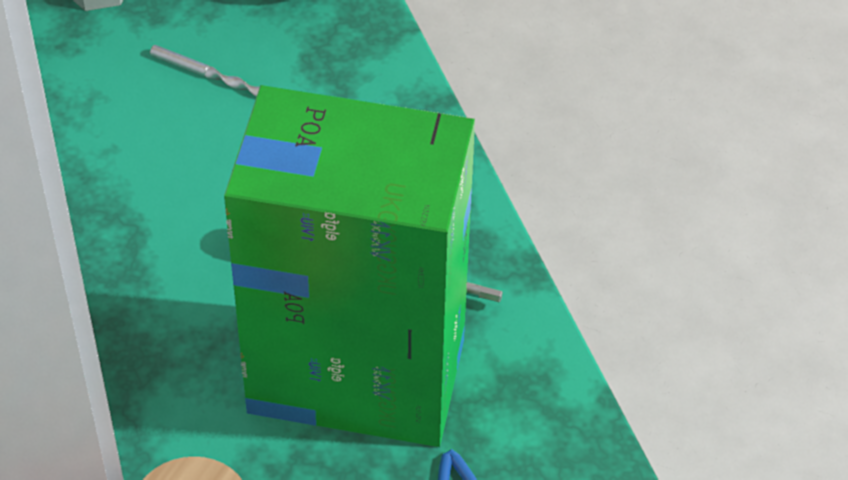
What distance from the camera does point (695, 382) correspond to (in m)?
2.03

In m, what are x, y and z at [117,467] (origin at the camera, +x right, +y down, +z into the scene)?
(-0.122, 0.091, 0.809)

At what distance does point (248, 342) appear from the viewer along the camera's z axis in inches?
34.03

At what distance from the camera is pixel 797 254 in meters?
2.13

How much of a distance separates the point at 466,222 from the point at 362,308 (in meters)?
0.06

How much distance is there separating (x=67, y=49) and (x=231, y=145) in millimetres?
109

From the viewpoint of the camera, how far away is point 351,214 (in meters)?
0.78

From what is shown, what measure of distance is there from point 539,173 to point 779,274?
28.0cm

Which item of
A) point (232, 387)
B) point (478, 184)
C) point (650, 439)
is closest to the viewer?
point (232, 387)

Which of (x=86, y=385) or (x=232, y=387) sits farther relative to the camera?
(x=232, y=387)

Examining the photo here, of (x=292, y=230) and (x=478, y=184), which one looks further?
(x=478, y=184)

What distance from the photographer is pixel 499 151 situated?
2.21 metres

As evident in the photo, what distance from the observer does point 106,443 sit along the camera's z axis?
79.3cm

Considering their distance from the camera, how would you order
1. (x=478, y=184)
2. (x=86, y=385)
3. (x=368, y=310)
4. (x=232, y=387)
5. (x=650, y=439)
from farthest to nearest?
(x=650, y=439)
(x=478, y=184)
(x=232, y=387)
(x=368, y=310)
(x=86, y=385)

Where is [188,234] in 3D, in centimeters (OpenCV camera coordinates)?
(-11.3, -0.3, 97.3)

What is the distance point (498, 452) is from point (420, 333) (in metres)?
0.09

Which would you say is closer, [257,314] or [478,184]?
[257,314]

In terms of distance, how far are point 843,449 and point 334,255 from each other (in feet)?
4.21

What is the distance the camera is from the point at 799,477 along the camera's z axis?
1968 mm

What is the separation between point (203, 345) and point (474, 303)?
0.13 m

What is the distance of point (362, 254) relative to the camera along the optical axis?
79.8cm

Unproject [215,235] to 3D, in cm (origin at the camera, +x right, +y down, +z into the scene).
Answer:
(-10.0, -0.2, 97.2)

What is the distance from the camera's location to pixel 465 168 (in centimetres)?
80.5
